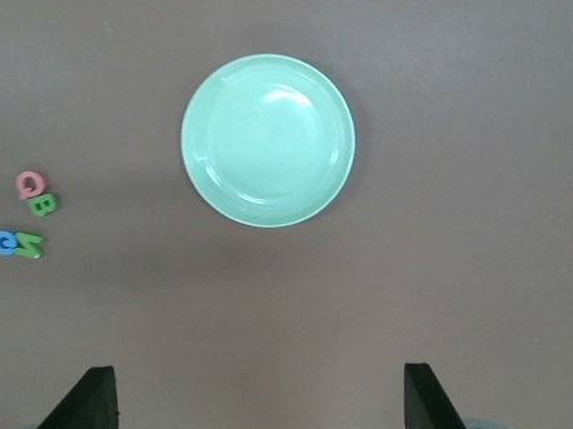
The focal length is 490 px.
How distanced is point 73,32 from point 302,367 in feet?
1.642

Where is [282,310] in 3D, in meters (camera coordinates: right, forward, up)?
(-0.005, 0.626, -0.121)

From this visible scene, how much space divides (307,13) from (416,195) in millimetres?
249

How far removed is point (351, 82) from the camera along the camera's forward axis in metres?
0.561

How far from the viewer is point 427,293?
614 millimetres

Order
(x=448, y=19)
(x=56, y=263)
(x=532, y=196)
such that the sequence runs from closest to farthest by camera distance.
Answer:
(x=448, y=19) → (x=532, y=196) → (x=56, y=263)

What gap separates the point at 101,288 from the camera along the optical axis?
2.066ft

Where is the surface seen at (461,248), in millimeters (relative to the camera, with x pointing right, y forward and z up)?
(216, 599, -42)

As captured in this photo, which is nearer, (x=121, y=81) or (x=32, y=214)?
(x=121, y=81)

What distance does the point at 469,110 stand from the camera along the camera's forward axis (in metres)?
0.562

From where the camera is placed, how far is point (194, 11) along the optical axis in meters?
0.551

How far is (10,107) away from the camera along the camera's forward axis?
0.584 meters

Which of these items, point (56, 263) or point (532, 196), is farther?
point (56, 263)

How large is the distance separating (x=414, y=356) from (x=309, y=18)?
440 millimetres

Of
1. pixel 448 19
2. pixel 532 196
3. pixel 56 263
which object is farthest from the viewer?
pixel 56 263

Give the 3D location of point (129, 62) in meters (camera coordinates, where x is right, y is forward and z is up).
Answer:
(-0.185, 0.566, 0.179)

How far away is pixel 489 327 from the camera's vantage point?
2.033ft

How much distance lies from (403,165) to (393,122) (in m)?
0.053

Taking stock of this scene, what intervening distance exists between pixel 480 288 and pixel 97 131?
50.9 centimetres

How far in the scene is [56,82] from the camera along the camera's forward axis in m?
0.574

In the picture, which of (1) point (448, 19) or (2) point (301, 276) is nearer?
(1) point (448, 19)

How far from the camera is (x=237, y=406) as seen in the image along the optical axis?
0.659 m

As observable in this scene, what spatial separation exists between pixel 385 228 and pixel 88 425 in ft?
1.638
